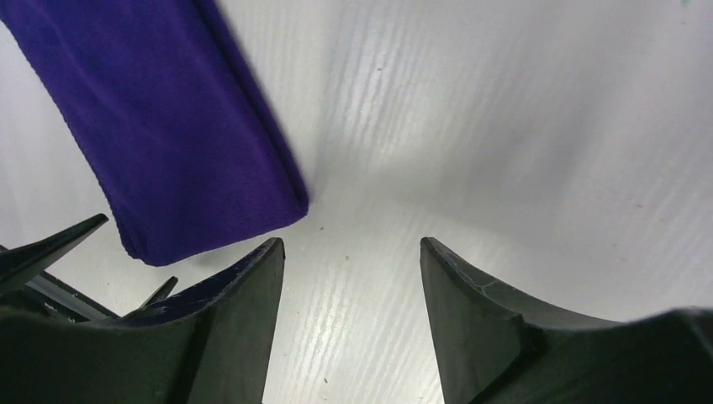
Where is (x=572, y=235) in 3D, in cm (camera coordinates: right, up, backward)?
(8.7, -1.3, -14.5)

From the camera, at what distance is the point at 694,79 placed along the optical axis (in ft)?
0.376

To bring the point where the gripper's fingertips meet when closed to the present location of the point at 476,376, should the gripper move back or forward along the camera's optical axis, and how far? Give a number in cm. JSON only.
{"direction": "back", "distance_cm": 6.8}

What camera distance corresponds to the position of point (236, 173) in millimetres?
198

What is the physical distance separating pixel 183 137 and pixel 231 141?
3.4 cm

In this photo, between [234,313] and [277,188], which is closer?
[234,313]

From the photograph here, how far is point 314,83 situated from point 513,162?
0.093 m

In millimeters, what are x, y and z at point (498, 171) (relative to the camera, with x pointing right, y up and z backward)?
(59, 13, -148)

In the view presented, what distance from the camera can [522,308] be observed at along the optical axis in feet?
0.253

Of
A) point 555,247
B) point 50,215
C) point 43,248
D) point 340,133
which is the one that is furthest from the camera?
point 50,215

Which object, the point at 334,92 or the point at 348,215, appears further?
the point at 348,215

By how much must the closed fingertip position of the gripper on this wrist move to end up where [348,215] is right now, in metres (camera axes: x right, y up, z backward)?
(-0.002, 0.011, -0.036)

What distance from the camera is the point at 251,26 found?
17.0 cm

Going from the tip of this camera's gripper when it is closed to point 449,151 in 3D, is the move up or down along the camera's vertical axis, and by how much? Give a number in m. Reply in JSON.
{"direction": "up", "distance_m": 0.038}

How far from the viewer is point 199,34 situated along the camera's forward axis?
17.8 centimetres

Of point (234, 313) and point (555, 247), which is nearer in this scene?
point (234, 313)

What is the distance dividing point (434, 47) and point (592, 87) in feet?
0.190

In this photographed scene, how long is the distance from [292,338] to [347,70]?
0.560 feet

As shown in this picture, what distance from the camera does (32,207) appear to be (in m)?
0.312

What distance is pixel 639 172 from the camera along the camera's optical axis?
0.129 m

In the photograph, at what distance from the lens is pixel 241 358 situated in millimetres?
94

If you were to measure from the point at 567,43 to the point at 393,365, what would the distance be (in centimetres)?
18.0

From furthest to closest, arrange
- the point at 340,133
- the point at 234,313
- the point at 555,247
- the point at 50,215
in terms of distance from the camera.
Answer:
the point at 50,215 > the point at 340,133 > the point at 555,247 > the point at 234,313

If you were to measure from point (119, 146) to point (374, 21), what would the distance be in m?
0.183

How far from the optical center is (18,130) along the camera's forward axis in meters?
0.278

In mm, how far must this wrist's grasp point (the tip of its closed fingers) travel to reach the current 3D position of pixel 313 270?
67

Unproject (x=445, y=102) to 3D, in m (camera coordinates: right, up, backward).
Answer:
(0.037, 0.041, -0.147)
